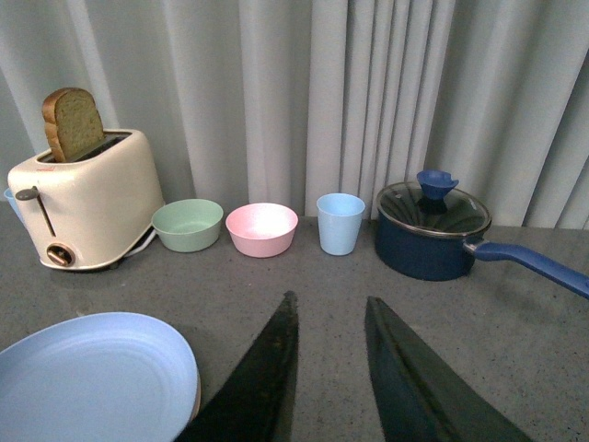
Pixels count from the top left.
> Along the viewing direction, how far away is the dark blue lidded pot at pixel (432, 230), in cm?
about 50.2 cm
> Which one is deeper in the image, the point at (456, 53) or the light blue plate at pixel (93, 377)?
the point at (456, 53)
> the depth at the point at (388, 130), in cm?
about 59.6 cm
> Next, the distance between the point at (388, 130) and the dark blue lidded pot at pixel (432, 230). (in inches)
about 7.5 in
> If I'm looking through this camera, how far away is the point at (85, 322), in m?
about 0.412 m
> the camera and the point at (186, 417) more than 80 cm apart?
no
